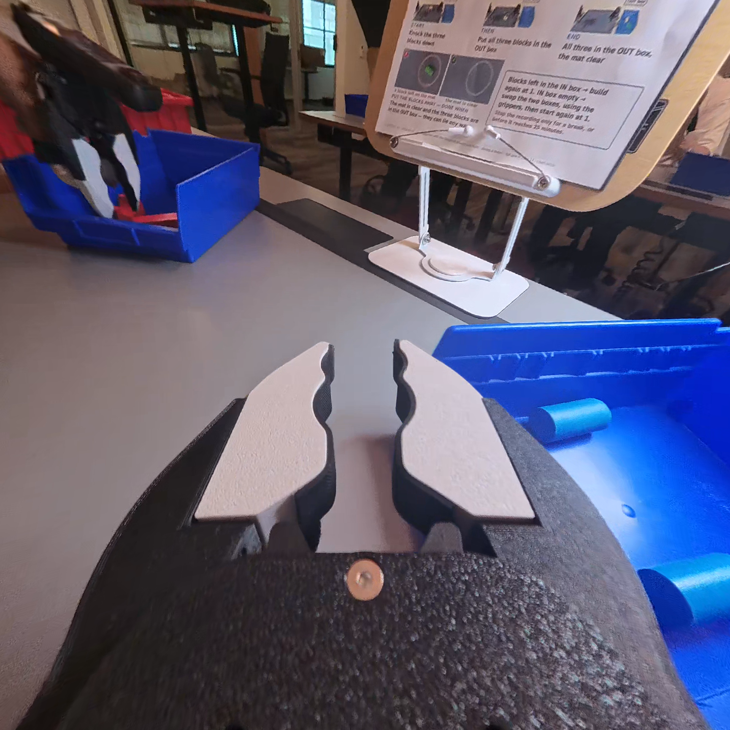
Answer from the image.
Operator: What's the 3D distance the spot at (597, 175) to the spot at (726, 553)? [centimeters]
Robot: around 32.0 centimeters
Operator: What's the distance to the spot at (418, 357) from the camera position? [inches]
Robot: around 4.5 inches
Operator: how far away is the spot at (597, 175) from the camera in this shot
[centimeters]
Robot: around 29.4 centimeters
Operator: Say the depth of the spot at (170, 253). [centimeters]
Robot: around 41.5 centimeters
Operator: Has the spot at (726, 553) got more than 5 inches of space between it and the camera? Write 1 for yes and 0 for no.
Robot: 1
